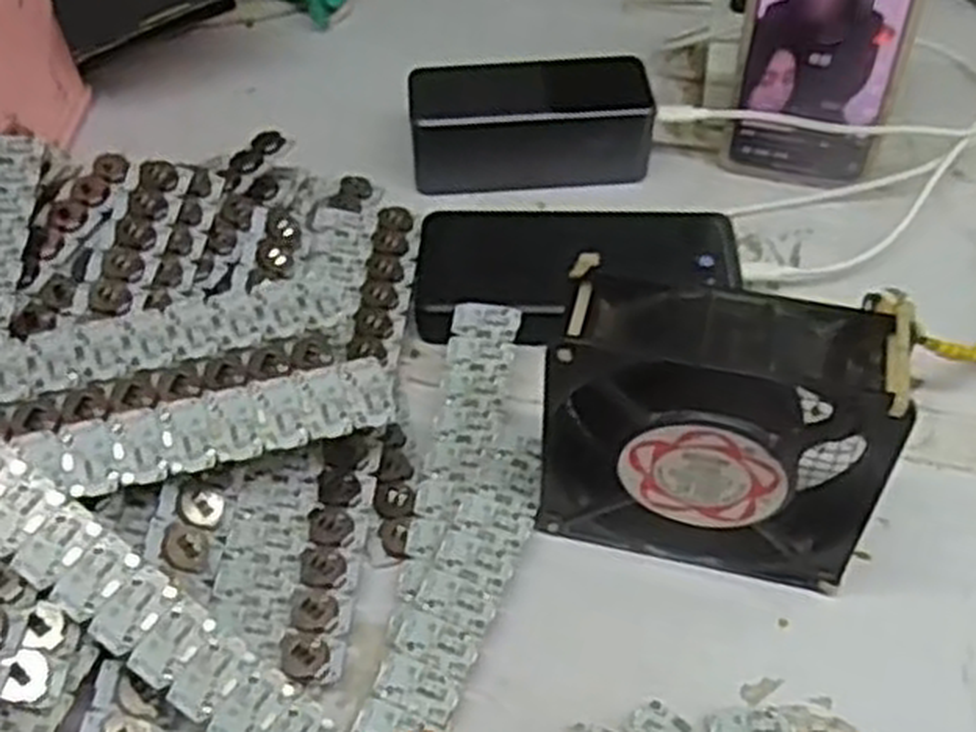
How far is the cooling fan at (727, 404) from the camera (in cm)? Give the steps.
Endpoints: (543, 370), (915, 425)
Actual size: about 14.0 cm
Apparent size = sqrt((915 - 543)^2 + (425 - 370)^2) = 376 px
Focal length: about 1030 px
Distance = focal length * actual size / apparent size = 1030 * 14.0 / 376 = 38.4 cm
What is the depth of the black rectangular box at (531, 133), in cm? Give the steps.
Endpoints: (411, 132), (655, 118)
Actual size: about 13.5 cm
Apparent size = sqrt((655 - 411)^2 + (132 - 118)^2) = 244 px
Distance = focal length * actual size / apparent size = 1030 * 13.5 / 244 = 57.0 cm
